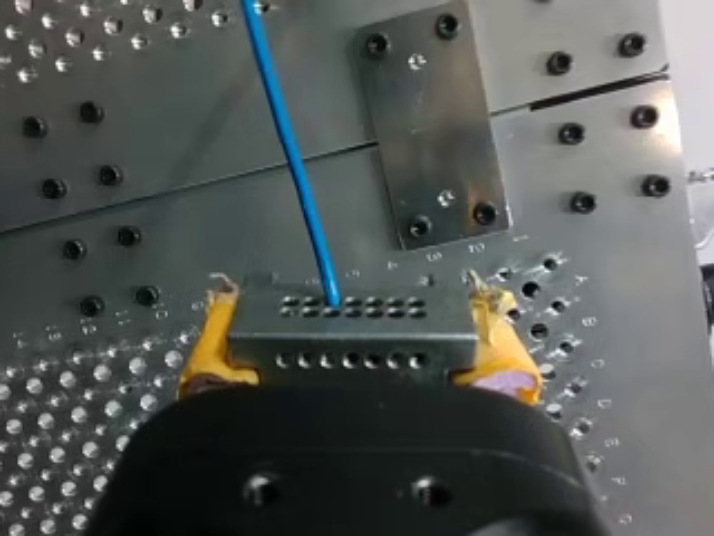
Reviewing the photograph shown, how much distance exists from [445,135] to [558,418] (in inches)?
6.04

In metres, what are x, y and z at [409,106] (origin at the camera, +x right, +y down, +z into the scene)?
(0.025, -0.077, 0.324)

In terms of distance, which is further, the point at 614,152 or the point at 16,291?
the point at 16,291

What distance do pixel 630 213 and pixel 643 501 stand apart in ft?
0.485

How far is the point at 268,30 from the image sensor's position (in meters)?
0.331

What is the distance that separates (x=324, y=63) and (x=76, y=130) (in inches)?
5.32

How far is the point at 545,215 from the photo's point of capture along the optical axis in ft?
1.068

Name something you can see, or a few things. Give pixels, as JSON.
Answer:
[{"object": "blue cable", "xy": [291, 157]}, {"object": "grey perforated connector", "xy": [349, 333]}]

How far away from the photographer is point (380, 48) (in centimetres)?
32.3

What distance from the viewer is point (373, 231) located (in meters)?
0.340

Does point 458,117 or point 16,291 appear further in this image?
point 16,291

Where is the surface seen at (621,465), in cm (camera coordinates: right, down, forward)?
(13.4, 10.0, 34.1)

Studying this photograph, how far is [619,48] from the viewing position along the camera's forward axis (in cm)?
30.9

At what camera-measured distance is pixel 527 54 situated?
316mm

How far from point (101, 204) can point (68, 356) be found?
0.089 metres

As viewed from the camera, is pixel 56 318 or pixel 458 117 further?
pixel 56 318

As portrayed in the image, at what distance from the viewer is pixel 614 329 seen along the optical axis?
1.082 feet

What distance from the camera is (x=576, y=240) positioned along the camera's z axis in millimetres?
326
